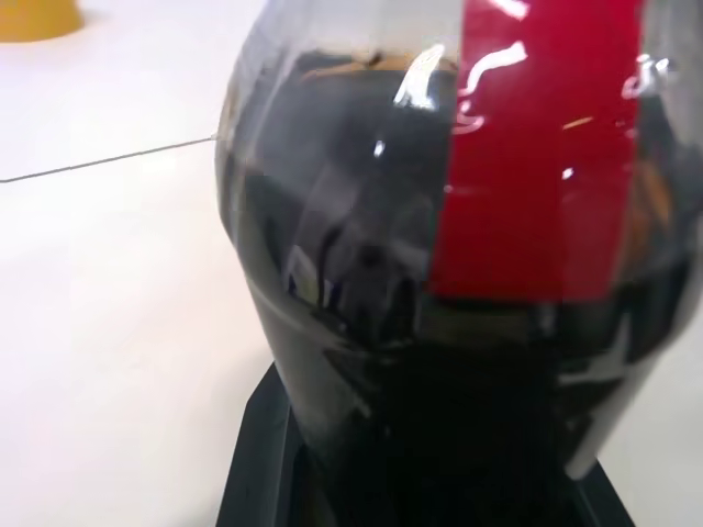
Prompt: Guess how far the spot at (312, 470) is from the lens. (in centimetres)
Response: 6.1 cm

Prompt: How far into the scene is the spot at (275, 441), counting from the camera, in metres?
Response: 0.069 m

